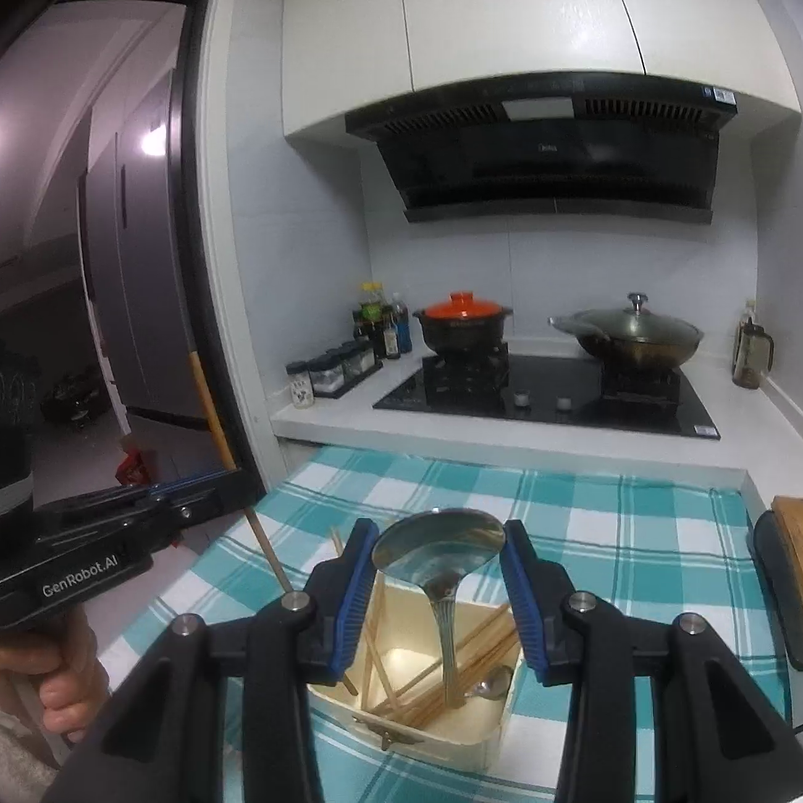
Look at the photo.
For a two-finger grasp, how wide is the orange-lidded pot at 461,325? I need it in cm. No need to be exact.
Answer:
20 centimeters, roughly.
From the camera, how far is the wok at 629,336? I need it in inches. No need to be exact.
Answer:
Maybe 26 inches.
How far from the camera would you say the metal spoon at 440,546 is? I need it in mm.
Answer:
About 102 millimeters.
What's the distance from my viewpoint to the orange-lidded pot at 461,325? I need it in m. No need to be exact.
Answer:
Close to 0.84 meters.
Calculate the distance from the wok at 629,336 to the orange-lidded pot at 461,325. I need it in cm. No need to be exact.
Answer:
37 centimeters
